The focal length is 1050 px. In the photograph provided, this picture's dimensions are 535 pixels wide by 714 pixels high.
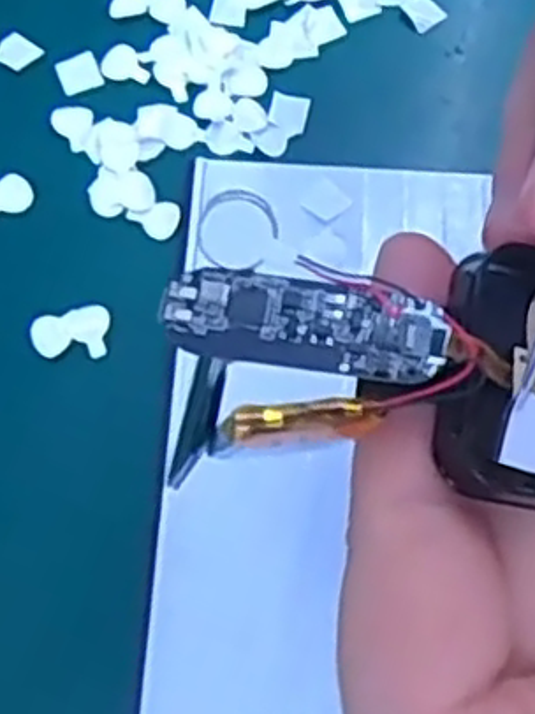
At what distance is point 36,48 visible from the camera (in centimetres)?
24.7

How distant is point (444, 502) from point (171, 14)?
0.161m

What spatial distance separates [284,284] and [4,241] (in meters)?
0.119

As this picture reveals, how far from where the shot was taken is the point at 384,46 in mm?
246

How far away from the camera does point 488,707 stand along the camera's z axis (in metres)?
0.120

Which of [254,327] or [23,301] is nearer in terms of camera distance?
[254,327]

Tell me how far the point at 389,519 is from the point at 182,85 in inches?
5.71

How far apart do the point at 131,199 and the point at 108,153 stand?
13mm

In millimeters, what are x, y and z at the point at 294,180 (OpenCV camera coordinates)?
(6, -40, 235)

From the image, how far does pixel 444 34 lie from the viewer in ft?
0.809

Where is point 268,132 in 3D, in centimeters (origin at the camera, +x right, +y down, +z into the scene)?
(0.0, -5.1, 23.8)

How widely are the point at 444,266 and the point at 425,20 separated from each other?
12.4 centimetres

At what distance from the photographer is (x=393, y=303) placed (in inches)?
5.05

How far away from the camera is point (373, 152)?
0.238 m

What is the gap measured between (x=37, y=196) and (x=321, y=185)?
6.2 cm

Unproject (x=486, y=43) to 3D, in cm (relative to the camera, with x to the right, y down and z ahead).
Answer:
(5.3, -7.6, 24.5)

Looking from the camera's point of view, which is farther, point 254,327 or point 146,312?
point 146,312

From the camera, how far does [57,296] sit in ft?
0.751

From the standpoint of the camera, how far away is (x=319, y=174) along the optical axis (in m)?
0.236

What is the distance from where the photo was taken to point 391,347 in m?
0.127
